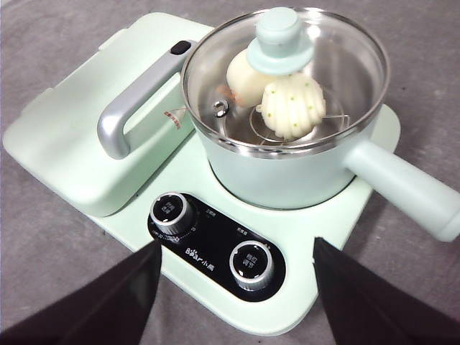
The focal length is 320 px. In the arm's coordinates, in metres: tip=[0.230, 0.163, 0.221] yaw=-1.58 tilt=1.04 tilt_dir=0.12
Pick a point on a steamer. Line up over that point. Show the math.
Steamer: pixel (287, 168)
Where the gripper would land: (275, 332)
Offset right in the picture ≈ 0.022 m
Offset up in the picture ≈ 0.089 m
Picture right, in the arm's axes = (cos(yaw), sin(yaw)) = (cos(-1.58), sin(-1.58)) = (-0.009, -1.000)
Picture up, in the arm's axes = (-sin(yaw), cos(yaw)) = (1.000, -0.009)
Move = offset right × picture right + offset up × picture up = 0.022 × (-0.009, -1.000) + 0.089 × (1.000, -0.009) = (0.089, -0.023) m
Goal = tip + move = (0.230, 0.163) + (0.089, -0.023) = (0.319, 0.140) m
Length of the move = √(0.089² + (-0.023)²) = 0.092 m
Lined up to begin with (within 0.02 m)? 0.092 ≥ 0.02, so no
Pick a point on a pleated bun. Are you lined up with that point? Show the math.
Pleated bun: pixel (293, 106)
Where the gripper would land: (275, 332)
Offset right in the picture ≈ 0.032 m
Offset up in the picture ≈ 0.149 m
Picture right, in the arm's axes = (cos(yaw), sin(yaw)) = (cos(-1.58), sin(-1.58)) = (-0.009, -1.000)
Picture up, in the arm's axes = (-sin(yaw), cos(yaw)) = (1.000, -0.009)
Move = offset right × picture right + offset up × picture up = 0.032 × (-0.009, -1.000) + 0.149 × (1.000, -0.009) = (0.149, -0.033) m
Goal = tip + move = (0.230, 0.163) + (0.149, -0.033) = (0.379, 0.130) m
Length of the move = √(0.149² + (-0.033)²) = 0.153 m
Lined up (within 0.02 m)? 0.153 ≥ 0.02, so no
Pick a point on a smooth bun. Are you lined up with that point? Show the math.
Smooth bun: pixel (244, 77)
Where the gripper would land: (275, 332)
Offset right in the picture ≈ -0.008 m
Offset up in the picture ≈ 0.191 m
Picture right, in the arm's axes = (cos(yaw), sin(yaw)) = (cos(-1.58), sin(-1.58)) = (-0.009, -1.000)
Picture up, in the arm's axes = (-sin(yaw), cos(yaw)) = (1.000, -0.009)
Move = offset right × picture right + offset up × picture up = -0.008 × (-0.009, -1.000) + 0.191 × (1.000, -0.009) = (0.191, 0.006) m
Goal = tip + move = (0.230, 0.163) + (0.191, 0.006) = (0.421, 0.169) m
Length of the move = √(0.191² + 0.006²) = 0.191 m
Lined up (within 0.02 m)? 0.191 ≥ 0.02, so no
